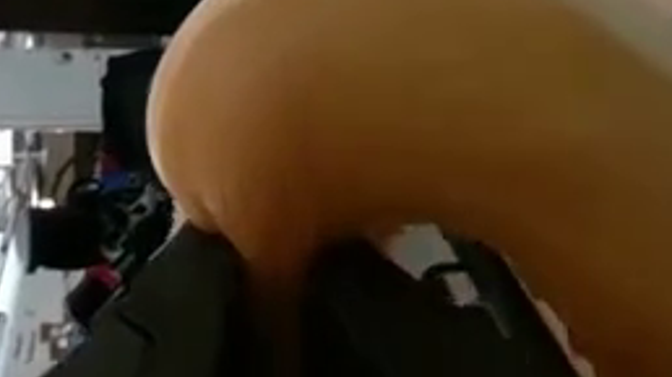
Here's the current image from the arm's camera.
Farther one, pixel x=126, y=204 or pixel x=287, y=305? Pixel x=126, y=204.
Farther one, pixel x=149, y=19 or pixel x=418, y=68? Pixel x=149, y=19.
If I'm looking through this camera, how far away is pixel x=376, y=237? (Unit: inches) 3.8 in.
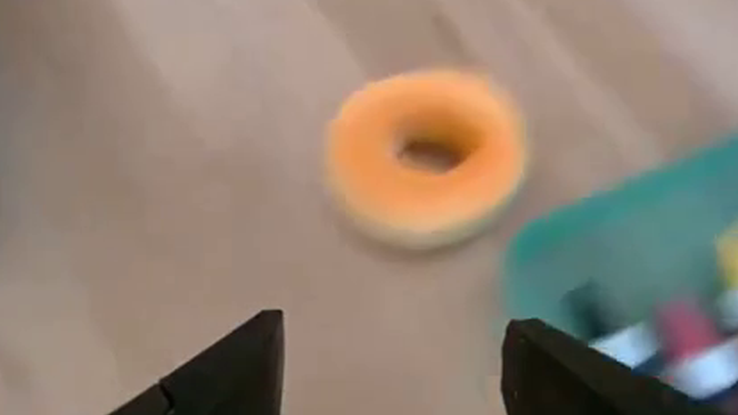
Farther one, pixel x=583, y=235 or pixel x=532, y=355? Pixel x=583, y=235.
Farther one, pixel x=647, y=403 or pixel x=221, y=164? Pixel x=221, y=164.
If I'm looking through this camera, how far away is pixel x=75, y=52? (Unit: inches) 13.1 in.
